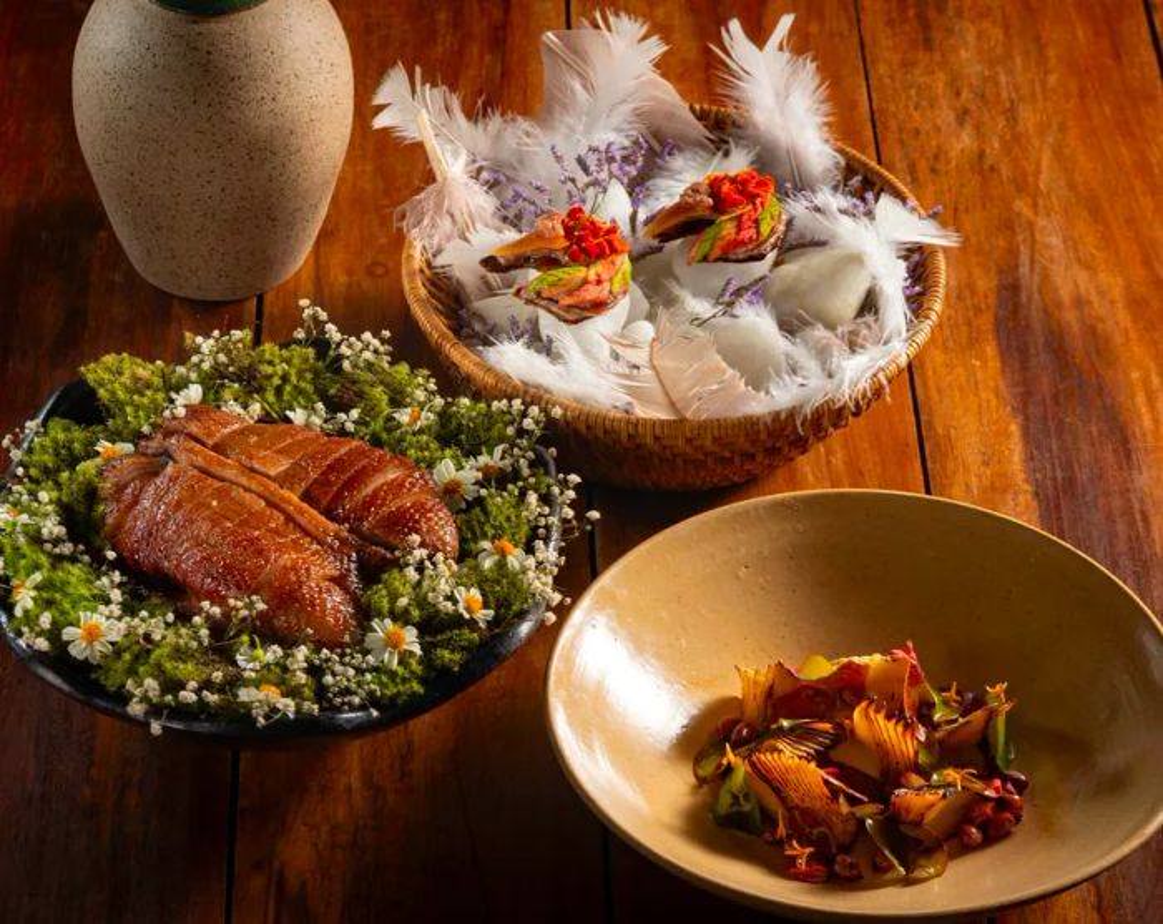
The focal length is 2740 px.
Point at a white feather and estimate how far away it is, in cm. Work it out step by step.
Location: (780, 105)
Opposite edges: (738, 20), (819, 185)
Span in pixels = √((819 − 738)² + (185 − 20)²) = 184 px
Physical span ≈ 8.0 cm
Distance from the camera = focal length × physical span / span in pixels = 2740 × 8.0 / 184 = 119.1 cm
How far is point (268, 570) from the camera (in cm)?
98.2
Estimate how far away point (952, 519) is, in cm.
103.7
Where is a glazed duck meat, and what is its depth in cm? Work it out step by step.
Location: (268, 519)
Opposite edges: (102, 492), (457, 542)
Span in pixels = √((457 − 102)² + (542 − 492)²) = 359 px
Physical span ≈ 13.2 cm
Distance from the camera = focal length × physical span / span in pixels = 2740 × 13.2 / 359 = 100.7 cm
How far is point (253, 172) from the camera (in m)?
1.162
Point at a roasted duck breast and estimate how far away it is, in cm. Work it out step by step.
Location: (333, 477)
Opposite edges: (170, 421), (456, 530)
Span in pixels = √((456 − 170)² + (530 − 421)²) = 306 px
Physical span ≈ 11.5 cm
Distance from the camera = focal length × physical span / span in pixels = 2740 × 11.5 / 306 = 103.0 cm
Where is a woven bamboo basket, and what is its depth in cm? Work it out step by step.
Location: (668, 441)
Opposite edges: (469, 391), (917, 351)
Span in pixels = √((917 − 469)² + (391 − 351)²) = 450 px
Physical span ≈ 17.7 cm
Distance from the camera = focal length × physical span / span in pixels = 2740 × 17.7 / 450 = 107.8 cm
